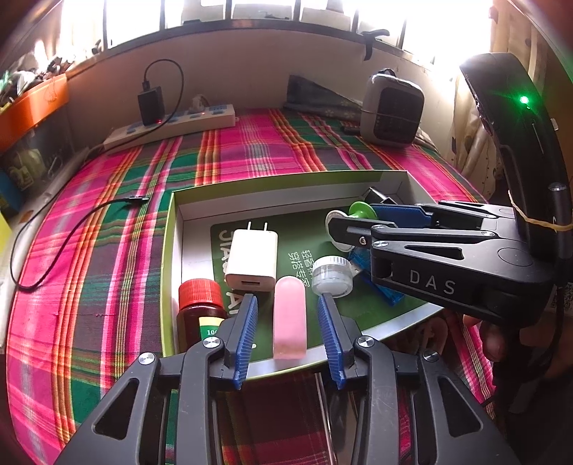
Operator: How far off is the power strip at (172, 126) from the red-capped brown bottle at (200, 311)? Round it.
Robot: roughly 34 centimeters
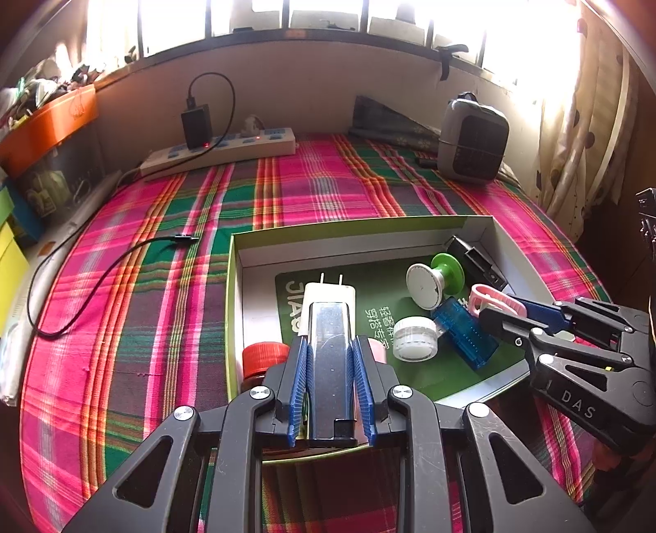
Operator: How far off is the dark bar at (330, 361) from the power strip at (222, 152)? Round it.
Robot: roughly 34 centimeters
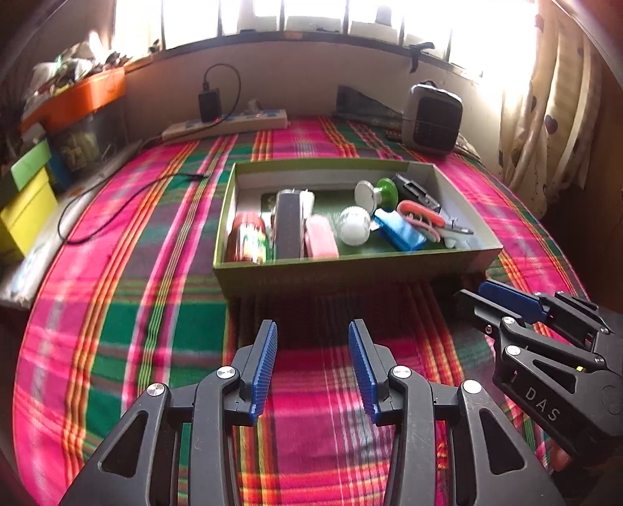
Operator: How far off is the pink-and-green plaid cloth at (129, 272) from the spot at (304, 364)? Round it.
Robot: roughly 17 centimeters
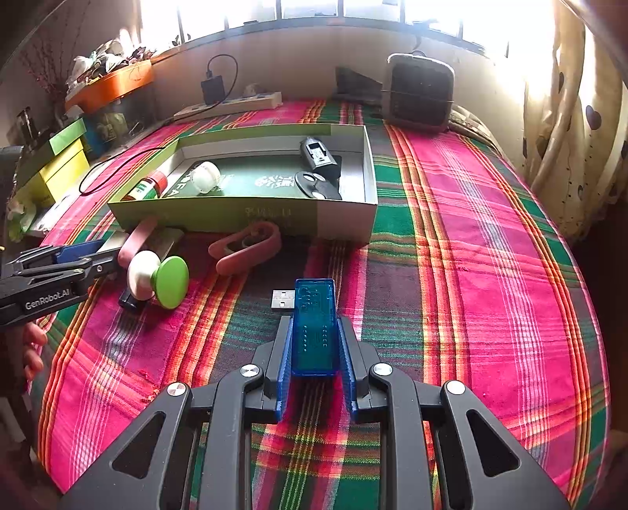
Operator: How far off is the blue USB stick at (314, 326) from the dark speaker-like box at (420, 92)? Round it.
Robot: roughly 37 centimeters
